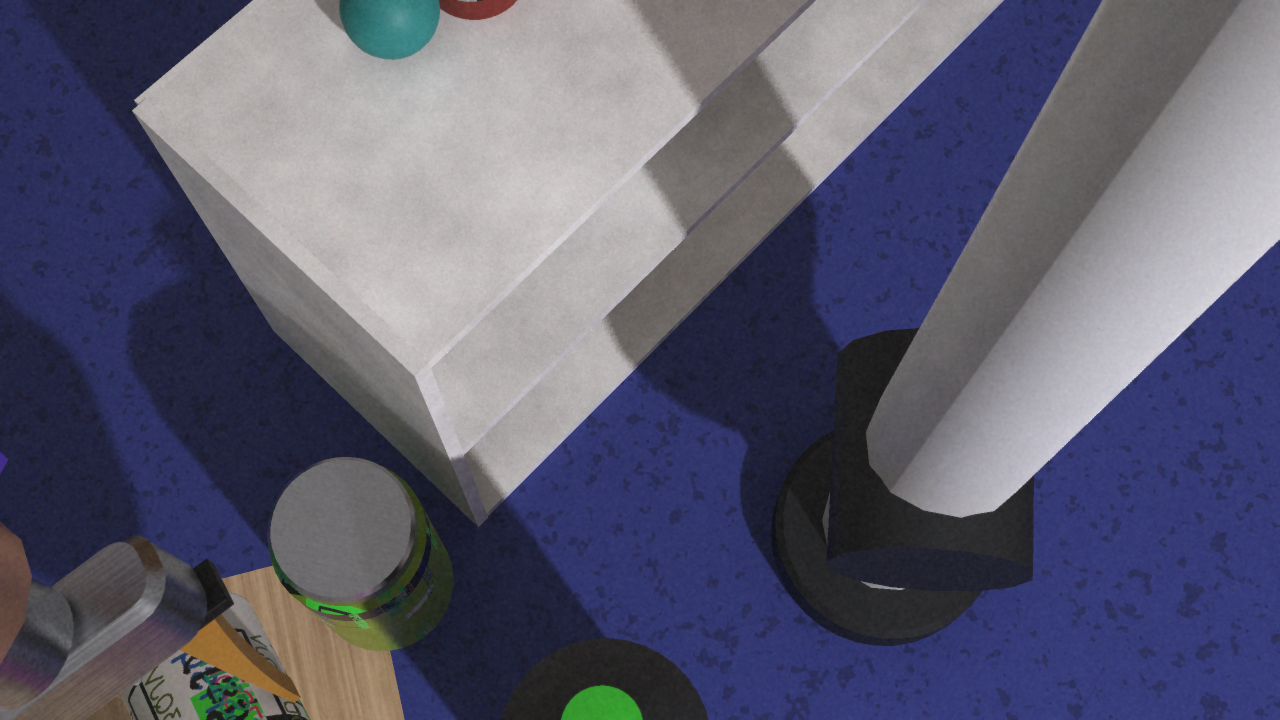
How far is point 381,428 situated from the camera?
879mm

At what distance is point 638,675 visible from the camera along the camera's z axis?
1.976 feet

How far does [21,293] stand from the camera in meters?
0.933

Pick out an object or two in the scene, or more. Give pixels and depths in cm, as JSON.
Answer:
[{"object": "jar", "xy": [360, 553], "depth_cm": 73.2}]

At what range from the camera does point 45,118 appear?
97.2 cm

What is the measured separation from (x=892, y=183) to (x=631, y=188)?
231 millimetres

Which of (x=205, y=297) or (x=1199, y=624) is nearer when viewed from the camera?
(x=1199, y=624)

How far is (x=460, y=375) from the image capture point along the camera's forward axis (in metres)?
0.767

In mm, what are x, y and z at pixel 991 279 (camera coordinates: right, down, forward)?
(110, -25, 476)

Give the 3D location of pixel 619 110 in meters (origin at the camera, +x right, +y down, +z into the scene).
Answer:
(-0.009, -0.109, 0.664)

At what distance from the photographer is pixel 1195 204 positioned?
368 millimetres

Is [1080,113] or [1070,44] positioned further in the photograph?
[1070,44]

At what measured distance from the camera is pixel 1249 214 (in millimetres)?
367

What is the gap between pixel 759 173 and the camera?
0.954 meters

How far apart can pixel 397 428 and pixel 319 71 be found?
22.1 centimetres

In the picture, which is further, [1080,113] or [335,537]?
[335,537]

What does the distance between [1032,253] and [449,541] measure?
0.516m

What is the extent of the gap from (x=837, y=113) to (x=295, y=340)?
1.205 feet
